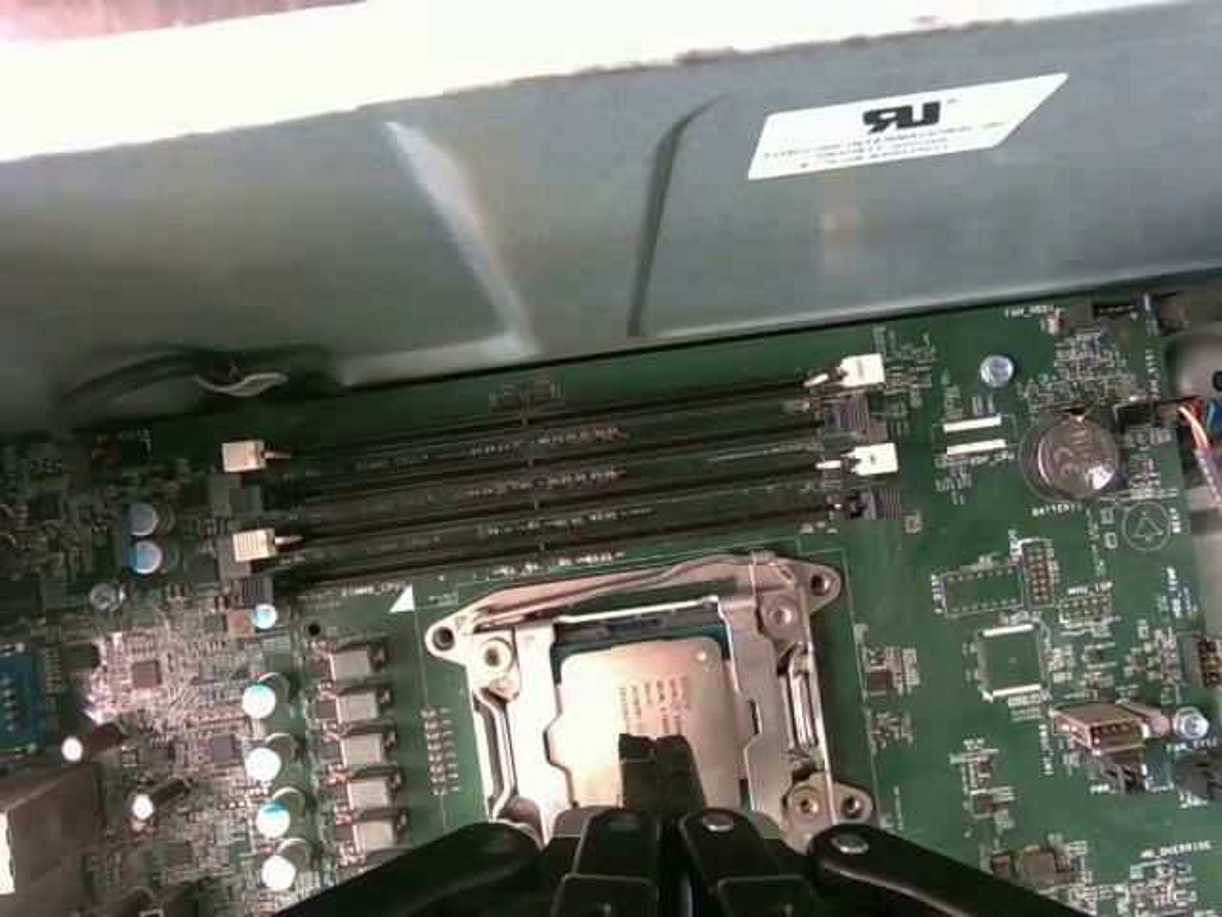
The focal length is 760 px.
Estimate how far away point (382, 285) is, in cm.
12.1
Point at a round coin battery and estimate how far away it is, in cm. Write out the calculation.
Position in the image: (1070, 457)
Endpoints: (1022, 470), (1116, 439)
Span in pixels = √((1116 − 1022)² + (470 − 439)²) = 99 px
Physical span ≈ 2.3 cm
Distance = focal length × physical span / span in pixels = 760 × 2.3 / 99 = 17.7 cm
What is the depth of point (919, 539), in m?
0.19
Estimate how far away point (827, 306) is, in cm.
17.6
